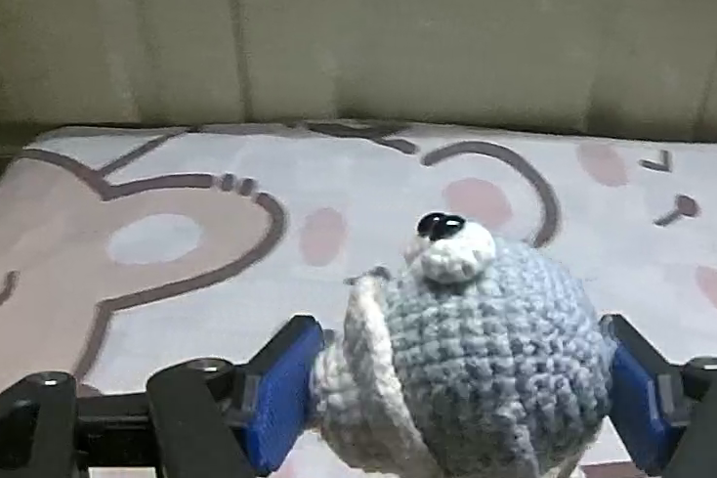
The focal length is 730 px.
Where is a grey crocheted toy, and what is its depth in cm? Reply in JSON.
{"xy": [468, 369], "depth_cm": 11.5}
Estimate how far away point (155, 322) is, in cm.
39.2
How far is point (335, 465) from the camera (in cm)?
33.3
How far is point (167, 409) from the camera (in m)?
0.087
